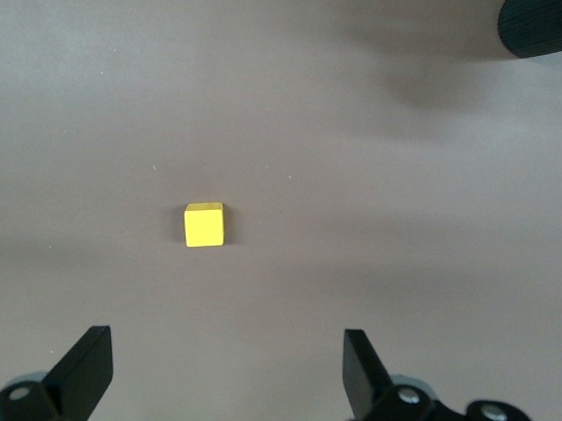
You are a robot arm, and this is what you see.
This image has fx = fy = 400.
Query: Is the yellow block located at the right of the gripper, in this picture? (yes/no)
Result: No
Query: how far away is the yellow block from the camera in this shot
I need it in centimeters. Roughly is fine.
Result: About 52 cm
